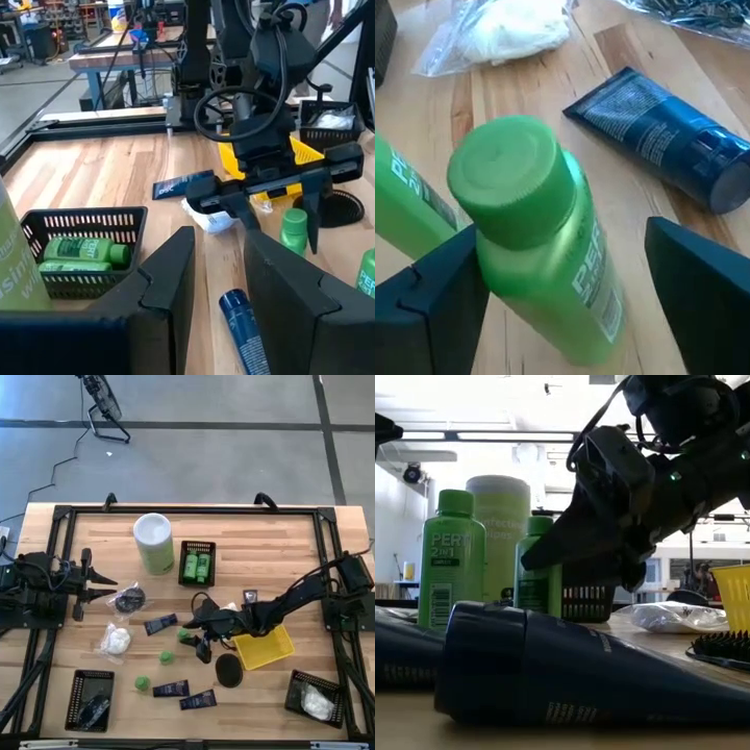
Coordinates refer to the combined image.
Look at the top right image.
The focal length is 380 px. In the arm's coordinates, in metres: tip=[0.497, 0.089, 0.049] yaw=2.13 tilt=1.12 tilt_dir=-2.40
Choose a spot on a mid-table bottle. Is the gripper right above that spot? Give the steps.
Mid-table bottle: at (545, 247)
Where the gripper would land: (577, 229)
Offset right in the picture: about 0.001 m
Offset up in the picture: about -0.021 m
Picture right, in the arm's axes = (cos(yaw), sin(yaw)) = (cos(2.13), sin(2.13)) = (-0.531, 0.848)
Picture up, in the arm's axes = (-sin(yaw), cos(yaw)) = (-0.848, -0.531)
Move = offset right * picture right + offset up * picture up = 0.001 * (-0.531, 0.848) + (-0.021) * (-0.848, -0.531) = (0.017, 0.012) m
New position = tip + move = (0.497, 0.089) + (0.017, 0.012) = (0.514, 0.101) m
Distance to move = sqrt(0.017^2 + 0.012^2) = 0.021 m
Lined up (within 0.02 m)? 0.021 >= 0.02, so no
